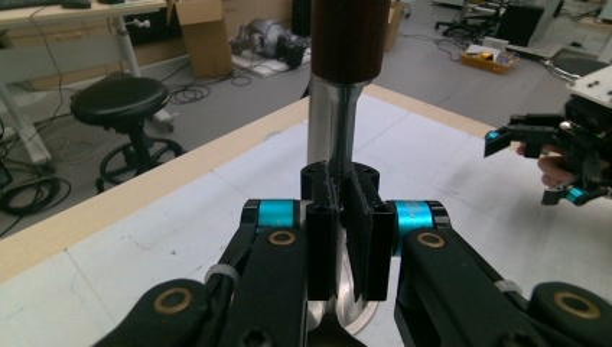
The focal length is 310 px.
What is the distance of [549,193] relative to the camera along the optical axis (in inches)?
12.53

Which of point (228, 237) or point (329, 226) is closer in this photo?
point (329, 226)

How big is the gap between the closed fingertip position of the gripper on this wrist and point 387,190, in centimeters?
35.8

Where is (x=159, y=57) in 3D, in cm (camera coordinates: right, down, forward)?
(-115.8, -91.8, 246.1)

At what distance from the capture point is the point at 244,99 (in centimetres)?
207.9

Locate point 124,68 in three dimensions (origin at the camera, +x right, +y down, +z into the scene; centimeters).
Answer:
(-114.5, -66.1, 196.6)

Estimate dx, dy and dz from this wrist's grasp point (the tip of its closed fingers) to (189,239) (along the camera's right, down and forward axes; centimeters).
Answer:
(-14.8, 7.1, 25.7)

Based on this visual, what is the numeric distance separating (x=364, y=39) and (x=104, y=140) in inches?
76.70

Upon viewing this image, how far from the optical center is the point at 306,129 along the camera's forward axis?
577 millimetres

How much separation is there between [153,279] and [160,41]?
255.1 cm

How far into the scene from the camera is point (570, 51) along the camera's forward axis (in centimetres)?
294.3

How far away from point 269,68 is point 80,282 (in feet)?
7.542

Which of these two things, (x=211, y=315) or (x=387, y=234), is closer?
(x=211, y=315)

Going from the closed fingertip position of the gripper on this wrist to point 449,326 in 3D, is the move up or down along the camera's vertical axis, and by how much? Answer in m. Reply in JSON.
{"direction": "down", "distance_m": 0.017}

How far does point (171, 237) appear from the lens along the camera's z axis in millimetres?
372

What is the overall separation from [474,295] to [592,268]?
442mm

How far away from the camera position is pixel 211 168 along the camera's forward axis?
0.490 m

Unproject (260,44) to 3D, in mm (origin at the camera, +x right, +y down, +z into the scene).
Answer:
(-360, -1020, 2470)

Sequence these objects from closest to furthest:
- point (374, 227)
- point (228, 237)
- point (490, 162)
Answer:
point (374, 227)
point (228, 237)
point (490, 162)

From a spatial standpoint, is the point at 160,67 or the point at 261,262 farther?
the point at 160,67

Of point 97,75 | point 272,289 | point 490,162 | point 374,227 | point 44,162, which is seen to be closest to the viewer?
point 272,289

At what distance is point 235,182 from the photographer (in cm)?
45.4

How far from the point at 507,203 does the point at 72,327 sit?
1.750 ft

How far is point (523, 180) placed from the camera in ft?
1.584

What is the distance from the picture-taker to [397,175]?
0.481 meters

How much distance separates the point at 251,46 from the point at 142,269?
96.54 inches

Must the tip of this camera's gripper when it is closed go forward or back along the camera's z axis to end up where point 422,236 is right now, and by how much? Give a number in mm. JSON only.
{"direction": "back", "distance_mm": 43}
